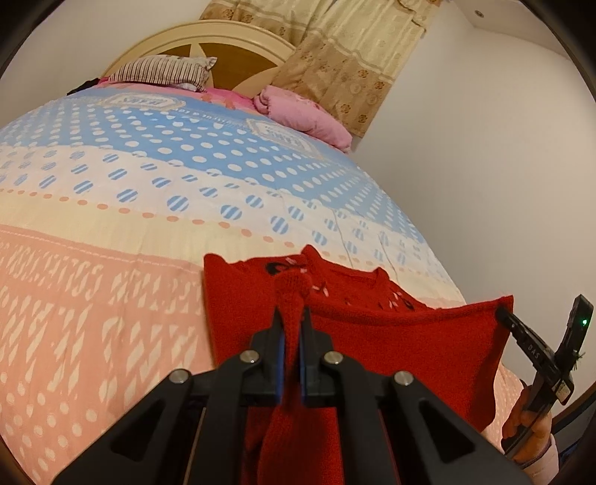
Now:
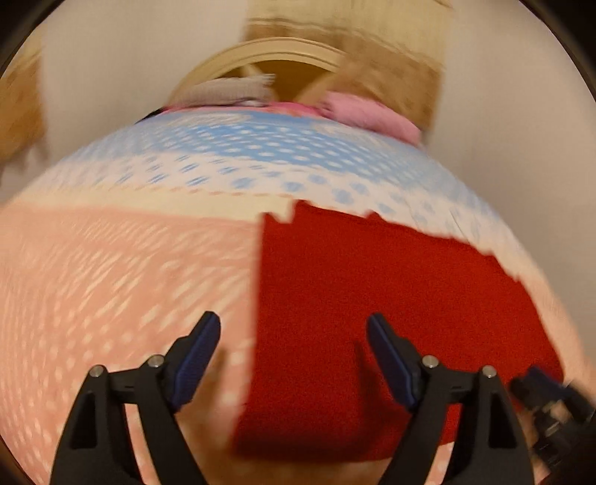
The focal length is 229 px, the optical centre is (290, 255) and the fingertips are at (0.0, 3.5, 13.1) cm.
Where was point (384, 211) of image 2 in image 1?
[319, 242]
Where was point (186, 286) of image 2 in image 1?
[139, 352]
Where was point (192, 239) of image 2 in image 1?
[131, 285]
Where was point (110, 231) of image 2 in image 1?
[35, 267]
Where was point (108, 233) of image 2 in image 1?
[34, 270]
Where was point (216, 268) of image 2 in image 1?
[164, 326]
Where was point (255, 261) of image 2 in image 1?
[200, 315]
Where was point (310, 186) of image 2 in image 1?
[246, 211]
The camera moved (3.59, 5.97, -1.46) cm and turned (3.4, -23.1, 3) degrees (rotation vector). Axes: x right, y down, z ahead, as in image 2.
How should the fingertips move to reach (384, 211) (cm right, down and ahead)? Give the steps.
In image 1: (319, 242)
Lens distortion: too large to triangulate
Depth ≈ 32.7 cm
Right of the camera ≈ 14.5 cm
Down from the camera ≈ -6.7 cm
From the fingertips = (right, down, depth) − fingertips = (14.5, -6.7, 32.7) − (0.0, 3.5, 13.1) = (14.5, -10.2, 19.6) cm
Would the fingertips close on that exact spot? no
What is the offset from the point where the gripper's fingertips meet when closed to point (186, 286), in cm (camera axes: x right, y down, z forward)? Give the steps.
In image 1: (139, 352)
Lens distortion: too large to triangulate
Depth ≈ 17.5 cm
Right of the camera ≈ -8.6 cm
Down from the camera ≈ 2.6 cm
From the fingertips = (right, down, depth) − fingertips = (-8.6, 2.6, 17.5) − (0.0, 3.5, 13.1) = (-8.6, -0.9, 4.4) cm
Would the fingertips close on that exact spot? no
